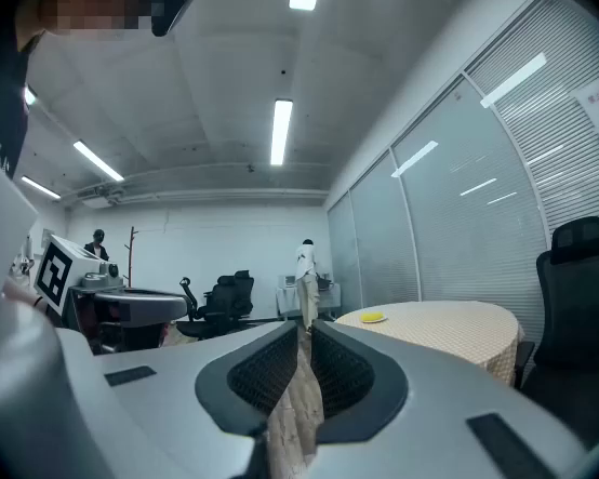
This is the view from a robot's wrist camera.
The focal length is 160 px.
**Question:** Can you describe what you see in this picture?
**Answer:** Beyond your gripper is an office-like room with a cloth-covered round table holding a yellow item, black chairs, glass partitions and a person in a white top standing at the far end.

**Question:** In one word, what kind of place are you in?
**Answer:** Office

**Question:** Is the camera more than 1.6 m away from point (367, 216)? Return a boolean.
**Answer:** True

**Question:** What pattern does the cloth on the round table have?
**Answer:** The cloth has a pale checkered pattern.

